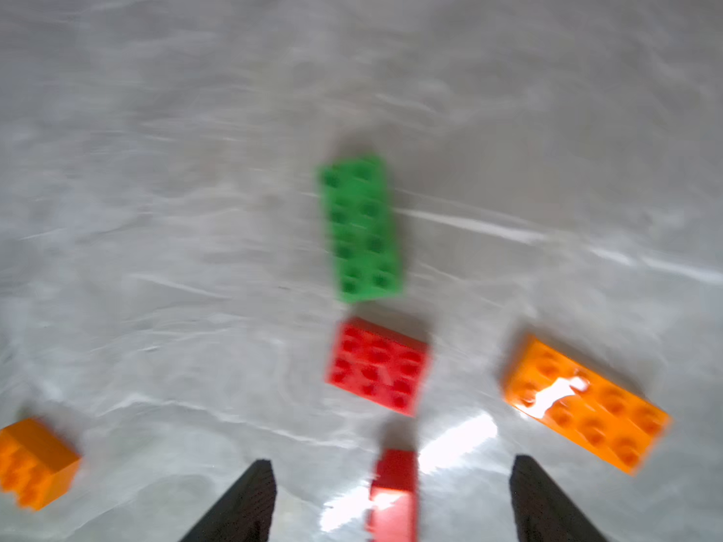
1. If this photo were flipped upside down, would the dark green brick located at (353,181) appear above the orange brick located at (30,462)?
no
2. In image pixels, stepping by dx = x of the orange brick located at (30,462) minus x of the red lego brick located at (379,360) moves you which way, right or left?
left
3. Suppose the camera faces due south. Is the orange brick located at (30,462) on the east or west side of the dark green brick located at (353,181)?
east
